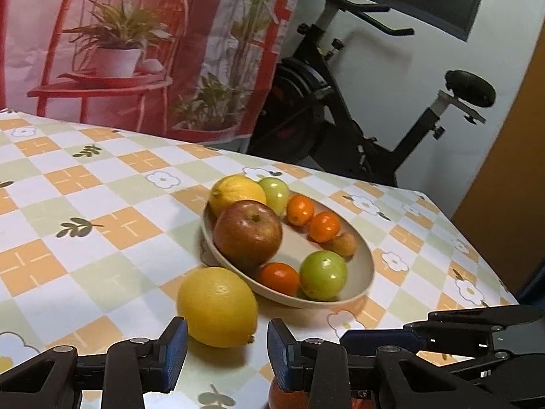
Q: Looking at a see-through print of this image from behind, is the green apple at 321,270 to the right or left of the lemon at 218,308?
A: Left.
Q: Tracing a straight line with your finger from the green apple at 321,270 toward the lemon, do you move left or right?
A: Left.
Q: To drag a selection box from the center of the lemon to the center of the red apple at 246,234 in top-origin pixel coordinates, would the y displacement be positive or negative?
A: Negative.
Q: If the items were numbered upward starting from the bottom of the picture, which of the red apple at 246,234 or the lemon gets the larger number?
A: The red apple.
